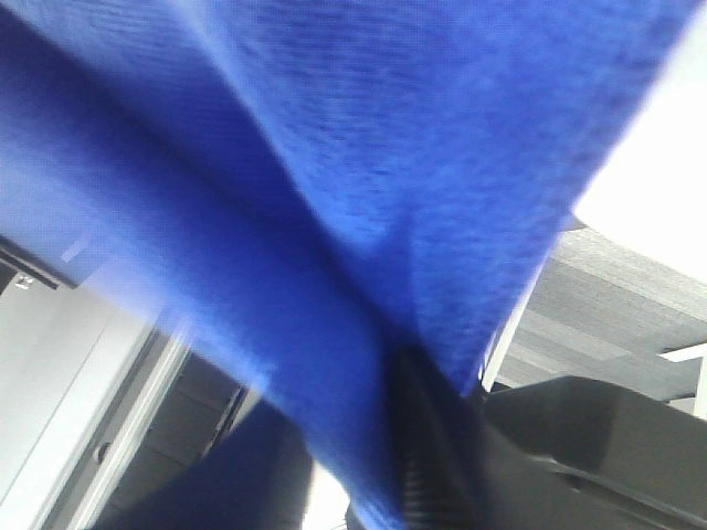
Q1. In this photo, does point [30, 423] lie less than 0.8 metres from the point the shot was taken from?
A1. Yes.

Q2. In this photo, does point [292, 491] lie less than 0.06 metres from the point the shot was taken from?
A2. No.

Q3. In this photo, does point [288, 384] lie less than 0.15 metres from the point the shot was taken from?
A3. Yes.

